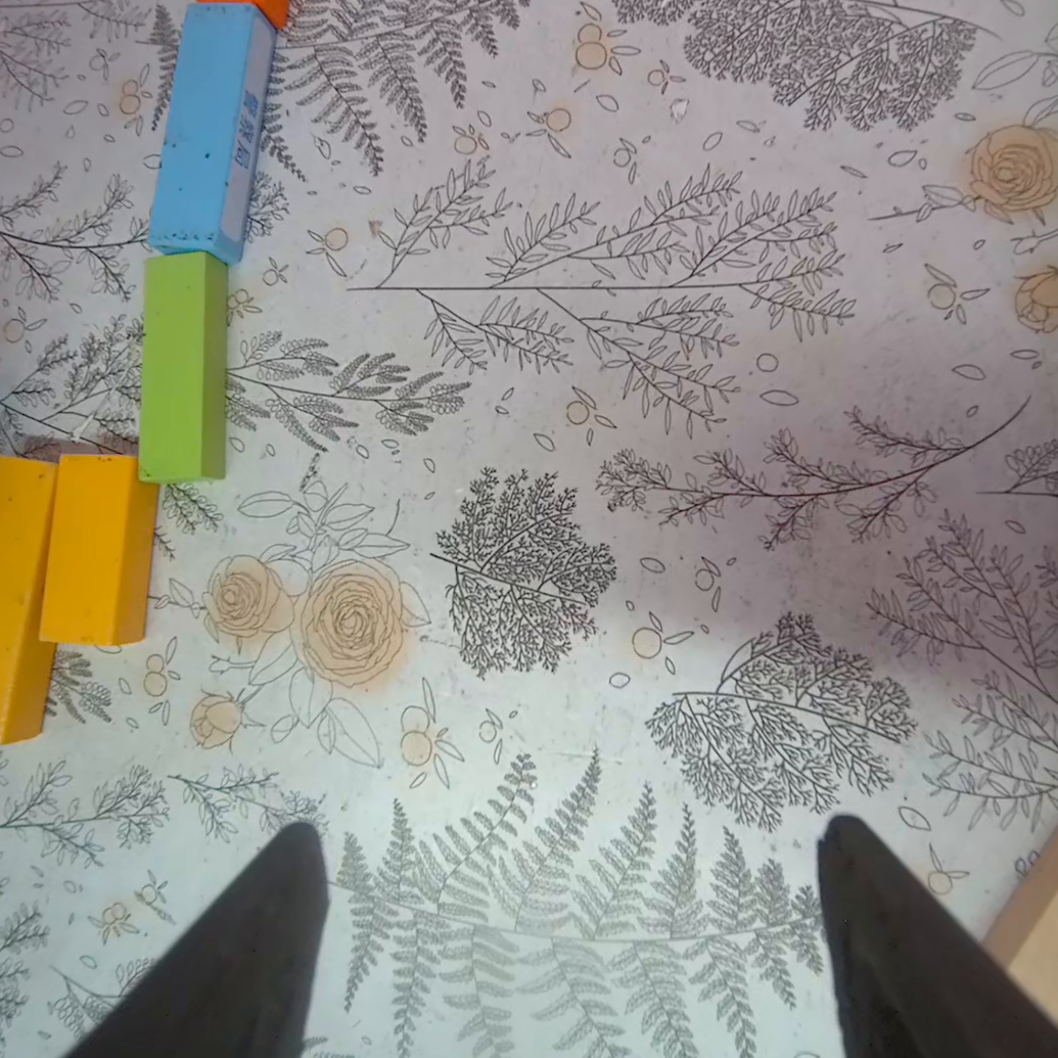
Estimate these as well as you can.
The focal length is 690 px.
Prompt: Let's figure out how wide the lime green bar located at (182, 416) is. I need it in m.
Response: It measures about 0.028 m.

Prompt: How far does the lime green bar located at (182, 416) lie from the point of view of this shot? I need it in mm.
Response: Its depth is about 236 mm.

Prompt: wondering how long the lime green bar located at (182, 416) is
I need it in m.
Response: 0.075 m, roughly.

